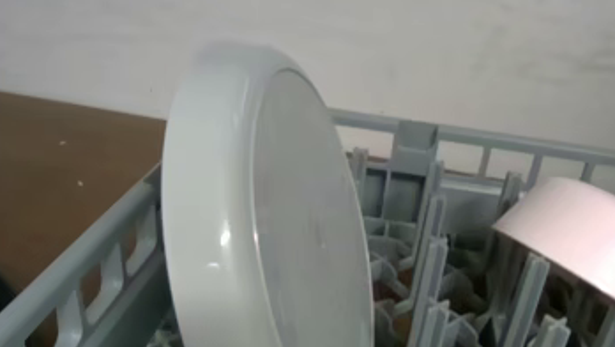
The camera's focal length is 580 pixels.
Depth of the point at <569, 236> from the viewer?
Approx. 11.5 inches.
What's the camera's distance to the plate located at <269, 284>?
Approx. 7.2 inches.
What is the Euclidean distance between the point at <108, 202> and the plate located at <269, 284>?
Approx. 14.0 inches.
